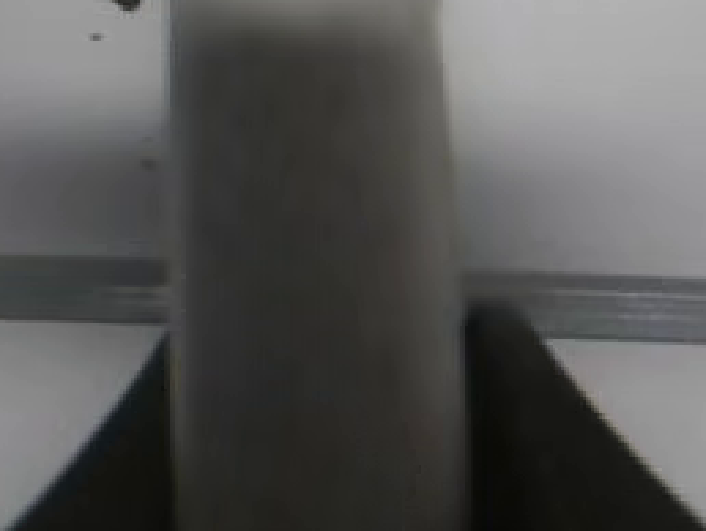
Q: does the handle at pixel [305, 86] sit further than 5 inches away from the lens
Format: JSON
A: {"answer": false}
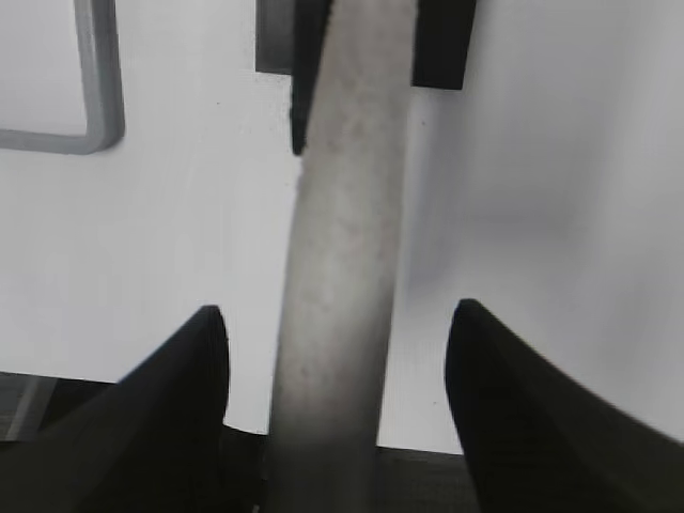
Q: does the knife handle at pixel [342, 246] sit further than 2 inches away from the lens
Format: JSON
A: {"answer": true}
